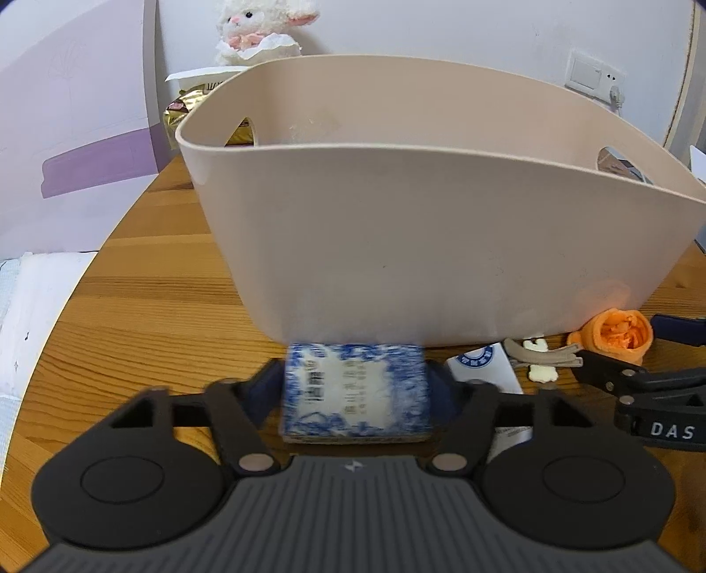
Operator: How far apart, point to point, are the point at 398,366 and the blue-and-white patterned box @ 355,393 in m?
Robot: 0.023 meters
Operator: Checking: how far is the wooden table @ 154,300 from my camera right now in m?
Robot: 0.199 meters
Operator: Tell me if the point at 589,110 is farther away than the point at 104,407. Return a boolean.
Robot: true
Operator: Can you tell how far the blue-and-white patterned box @ 355,393 is from the camera in m?
Robot: 0.135 meters
Operator: Of the point at 253,277 and the point at 591,348, which is a longer way from the camera?
Robot: the point at 591,348
Operator: Compute the depth of the point at 379,112 in camera coordinates. Give it in m.
Robot: 0.251 meters
Operator: How far into the scene is the point at 398,366, counting from the camera in m?
Robot: 0.144 meters
Operator: In this picture, how far from the camera is the point at 482,229 in m?
Robot: 0.100 meters
